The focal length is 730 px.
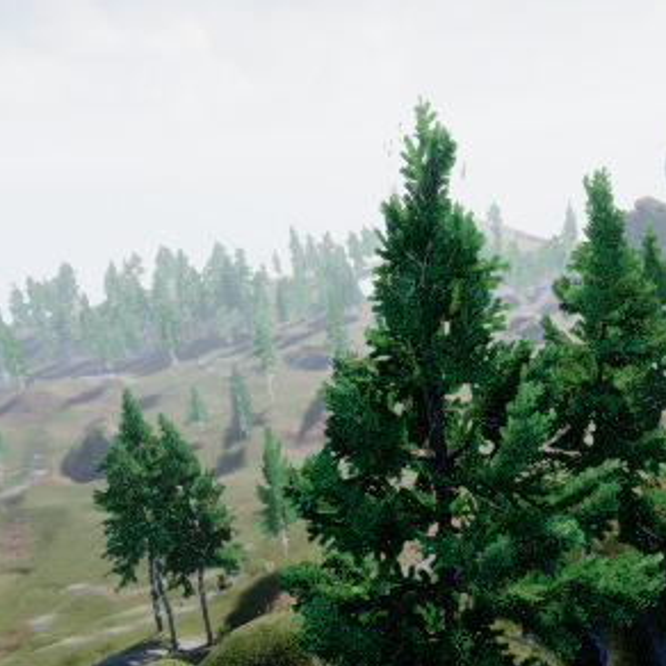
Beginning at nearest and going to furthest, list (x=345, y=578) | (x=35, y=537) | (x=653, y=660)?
1. (x=345, y=578)
2. (x=653, y=660)
3. (x=35, y=537)

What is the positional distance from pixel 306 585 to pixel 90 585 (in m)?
61.6

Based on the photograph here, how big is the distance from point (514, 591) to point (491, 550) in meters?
2.24

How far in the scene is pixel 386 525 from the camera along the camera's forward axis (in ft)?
27.6

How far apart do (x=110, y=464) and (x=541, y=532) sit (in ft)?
116

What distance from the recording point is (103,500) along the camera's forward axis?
39.2 m

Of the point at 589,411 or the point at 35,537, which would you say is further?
the point at 35,537

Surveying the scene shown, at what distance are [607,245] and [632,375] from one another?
3.26 m

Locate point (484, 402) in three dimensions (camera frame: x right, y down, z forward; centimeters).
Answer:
(196, 87, 895)

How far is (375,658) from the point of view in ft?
26.2

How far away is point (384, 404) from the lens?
8534 millimetres

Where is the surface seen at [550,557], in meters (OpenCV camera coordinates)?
(2.28, 2.32, 7.24)

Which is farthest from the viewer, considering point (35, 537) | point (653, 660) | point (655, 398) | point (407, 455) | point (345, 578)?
point (35, 537)

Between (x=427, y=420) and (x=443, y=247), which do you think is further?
(x=427, y=420)

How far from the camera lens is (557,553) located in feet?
23.1

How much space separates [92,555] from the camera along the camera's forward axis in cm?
7224

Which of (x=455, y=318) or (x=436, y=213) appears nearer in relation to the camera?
(x=436, y=213)

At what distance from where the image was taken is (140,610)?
56.1 meters

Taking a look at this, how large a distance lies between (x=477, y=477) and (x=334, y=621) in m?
2.23

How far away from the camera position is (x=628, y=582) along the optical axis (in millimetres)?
7967

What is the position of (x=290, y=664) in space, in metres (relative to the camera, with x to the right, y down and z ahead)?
(-0.93, 8.59, 19.14)

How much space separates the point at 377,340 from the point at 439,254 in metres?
1.50

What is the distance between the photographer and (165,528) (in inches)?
1586
